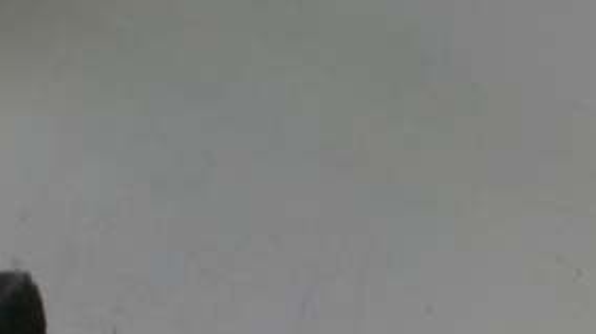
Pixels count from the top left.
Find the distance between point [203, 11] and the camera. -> 560 mm
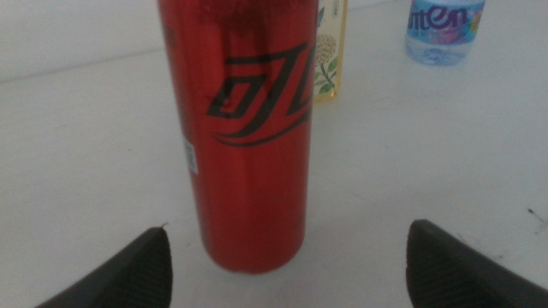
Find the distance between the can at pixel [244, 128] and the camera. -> 137 mm
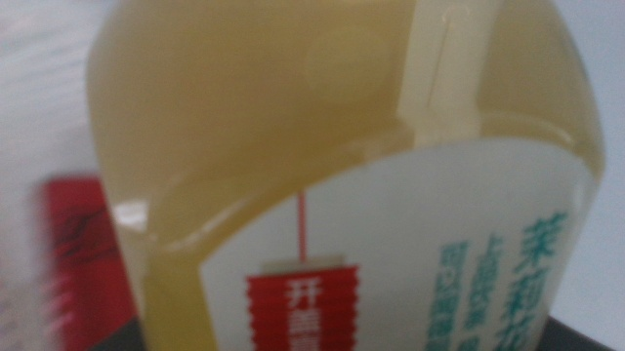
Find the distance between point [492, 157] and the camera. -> 314 mm
